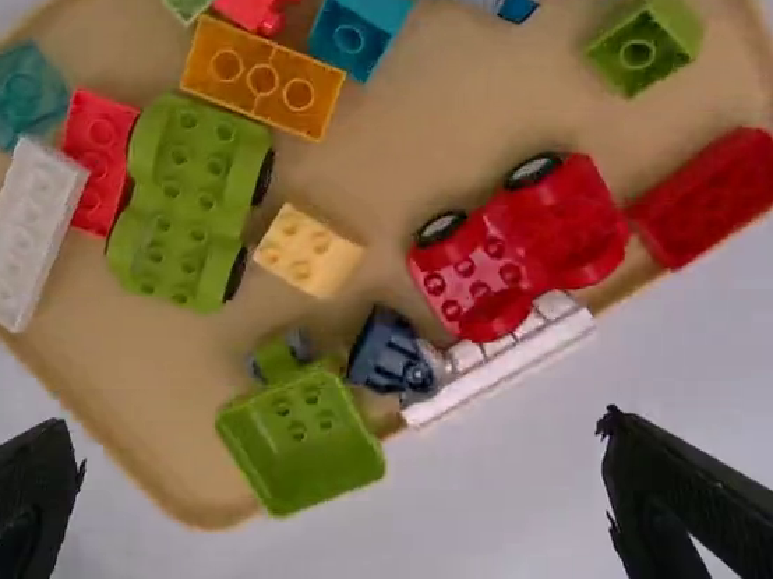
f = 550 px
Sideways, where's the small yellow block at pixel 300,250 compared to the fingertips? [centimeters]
1.8 cm left
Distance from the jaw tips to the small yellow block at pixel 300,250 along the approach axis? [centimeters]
15.7 cm
